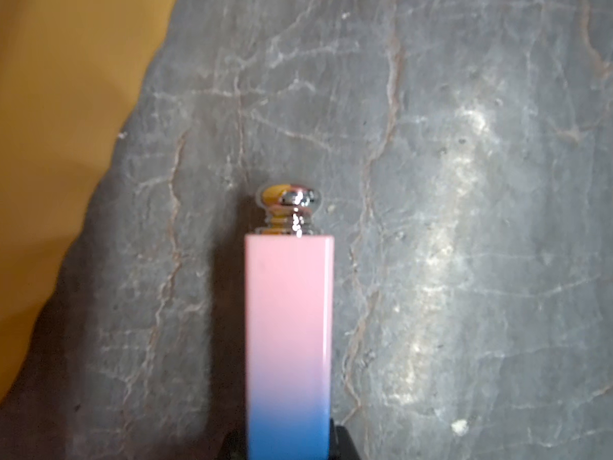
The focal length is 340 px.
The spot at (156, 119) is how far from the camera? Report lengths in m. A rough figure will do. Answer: Estimated at 0.09 metres.
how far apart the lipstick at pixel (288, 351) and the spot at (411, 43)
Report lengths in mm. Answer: Approximately 82 millimetres.
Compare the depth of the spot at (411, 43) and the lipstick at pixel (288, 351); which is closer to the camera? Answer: The lipstick at pixel (288, 351) is closer.
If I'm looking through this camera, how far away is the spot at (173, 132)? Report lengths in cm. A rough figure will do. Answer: The spot at (173, 132) sits about 9 centimetres away.
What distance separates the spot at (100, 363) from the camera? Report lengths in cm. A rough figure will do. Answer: About 9 centimetres.
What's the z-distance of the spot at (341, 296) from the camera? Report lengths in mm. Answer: I'd say 97 millimetres.
